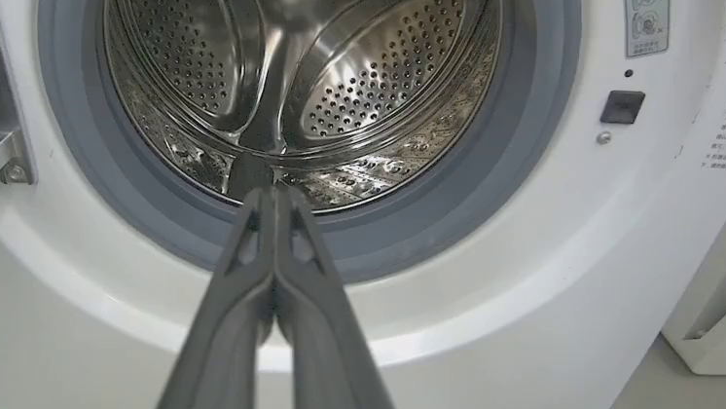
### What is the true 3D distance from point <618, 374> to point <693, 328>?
Estimated: 42.3 cm.

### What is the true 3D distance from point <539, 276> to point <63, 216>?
Estimated: 37.4 cm.

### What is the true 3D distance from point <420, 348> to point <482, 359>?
Estimated: 5.3 cm.

